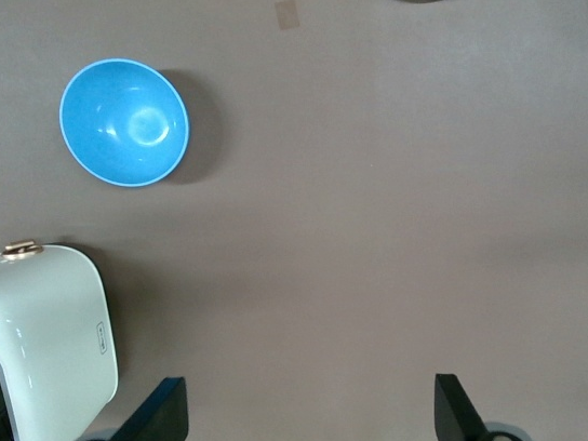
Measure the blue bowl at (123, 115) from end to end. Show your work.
Real span ≈ 13.4 cm
Endpoints: (81, 165), (166, 80)
Span in pixels = sqrt((166 - 81)^2 + (165 - 80)^2) = 120 px
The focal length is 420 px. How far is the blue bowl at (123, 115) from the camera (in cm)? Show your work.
Distance from the camera = focal length * real span / span in pixels = 420 * 13.4 / 120 = 46.9 cm
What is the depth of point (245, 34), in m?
0.48
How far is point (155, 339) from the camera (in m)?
0.56
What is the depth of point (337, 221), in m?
0.54
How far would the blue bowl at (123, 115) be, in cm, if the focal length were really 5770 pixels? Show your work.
Distance from the camera = focal length * real span / span in pixels = 5770 * 13.4 / 120 = 644.3 cm
